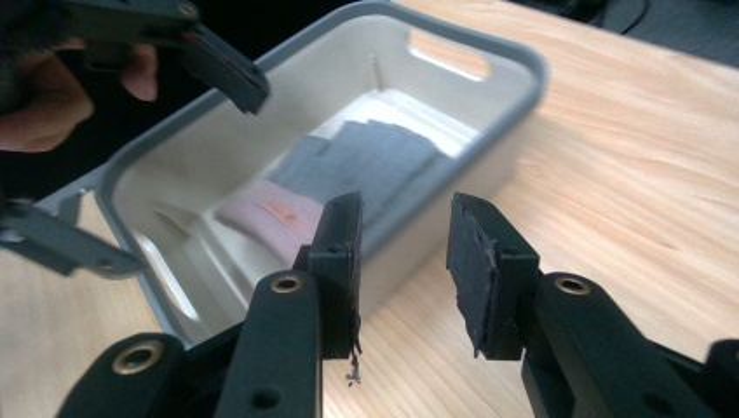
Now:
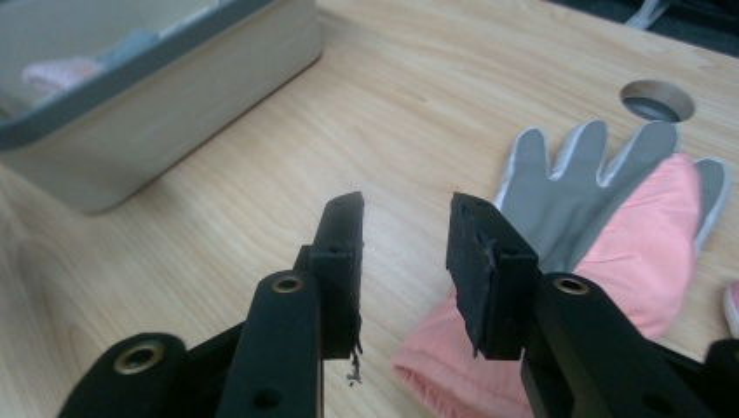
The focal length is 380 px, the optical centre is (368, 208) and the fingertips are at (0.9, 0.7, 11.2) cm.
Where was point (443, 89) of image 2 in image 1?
[695, 231]
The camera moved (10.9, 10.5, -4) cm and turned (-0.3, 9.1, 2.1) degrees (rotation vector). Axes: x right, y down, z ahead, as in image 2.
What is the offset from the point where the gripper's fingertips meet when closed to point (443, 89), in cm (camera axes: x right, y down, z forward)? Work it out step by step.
Match in image 1: (695, 231)
Lens distortion: small
Without the rotation = (695, 231) rotated by (0.3, -9.1, -2.1) degrees = (602, 217)
Disparity in x = 602 − 443 = 159 px
Pixels from centre = 602 − 368 = 234 px
Depth = (focal length × move right − pixels from centre × move ahead) ÷ disparity = (380 × 10.9 − 234 × (-4)) ÷ 159 = (4142 − (-936)) ÷ 159 = 5078 ÷ 159 = 31.9 cm
Right of the camera = (x − centre x) × depth ÷ focal length = (443 − 368) × 31.9 ÷ 380 = 6.3 cm
Down from the camera = (y − centre y) × depth ÷ focal length = (89 − 208) × 31.9 ÷ 380 = -10.0 cm
Offset = (right, down, depth) − fingertips = (6.3, -10.0, 31.9) − (0.9, 0.7, 11.2) = (5.4, -10.7, 20.7) cm
Between the fingers? no
